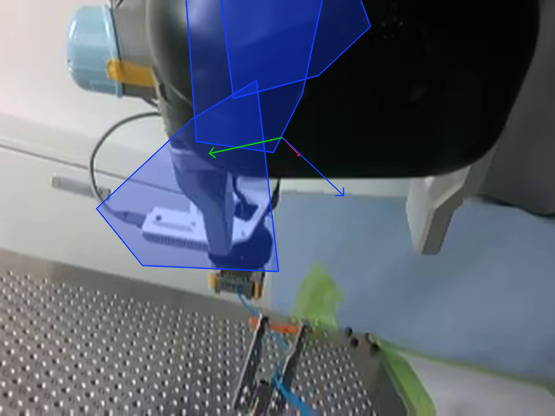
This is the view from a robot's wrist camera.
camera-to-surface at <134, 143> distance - 1308 millimetres
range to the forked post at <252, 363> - 303 millimetres
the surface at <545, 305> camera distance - 995 millimetres
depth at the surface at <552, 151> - 1198 millimetres
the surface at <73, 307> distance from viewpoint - 584 millimetres
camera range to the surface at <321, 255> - 1052 millimetres
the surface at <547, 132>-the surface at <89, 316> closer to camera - the surface at <89, 316>
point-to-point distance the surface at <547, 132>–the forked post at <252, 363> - 1133 millimetres
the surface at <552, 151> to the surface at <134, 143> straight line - 981 millimetres
